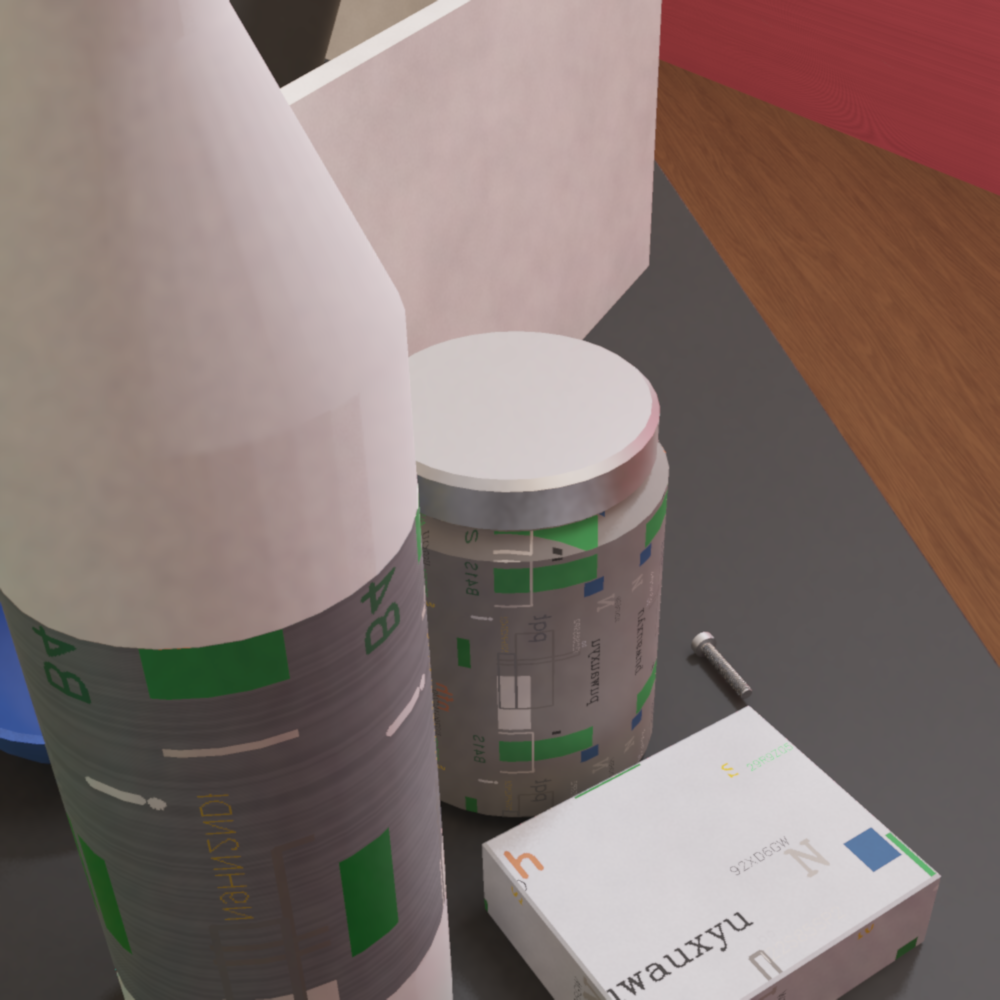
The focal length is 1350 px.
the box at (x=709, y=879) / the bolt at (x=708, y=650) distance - 10.8 centimeters
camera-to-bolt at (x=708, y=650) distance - 42.2 centimeters
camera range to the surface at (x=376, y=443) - 21.5 centimeters
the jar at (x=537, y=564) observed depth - 31.7 centimeters
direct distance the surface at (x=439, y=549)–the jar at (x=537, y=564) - 2.4 centimeters
